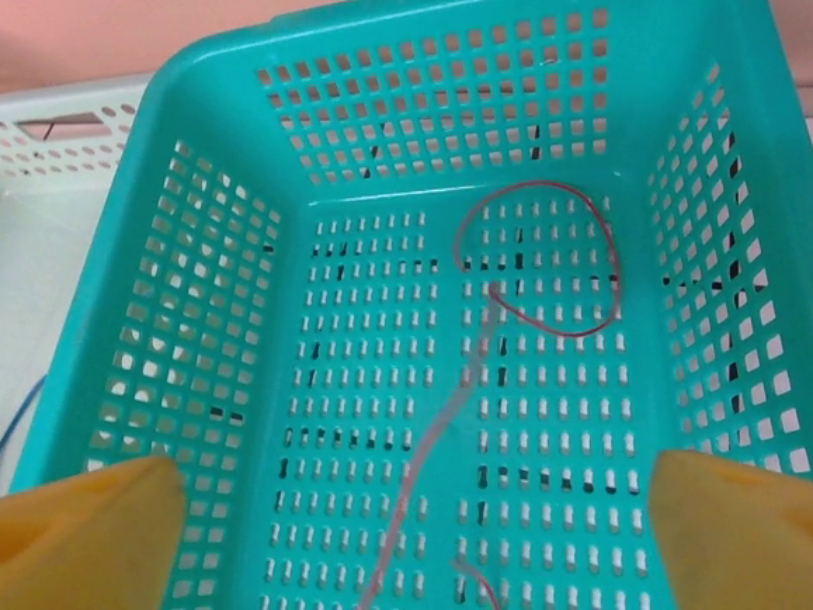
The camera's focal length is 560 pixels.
Relative distance to fingertips: is the teal basket @ (x=273, y=325) or the white basket @ (x=30, y=191) closer?
the teal basket

